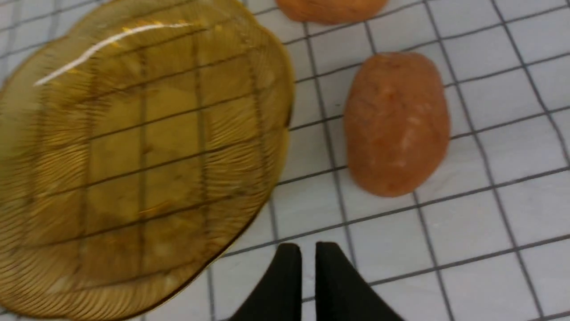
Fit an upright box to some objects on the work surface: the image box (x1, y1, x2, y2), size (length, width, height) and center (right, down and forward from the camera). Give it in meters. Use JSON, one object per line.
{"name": "orange potato", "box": [344, 53, 450, 197], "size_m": [0.083, 0.059, 0.059], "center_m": [0.070, -0.017, 0.254]}

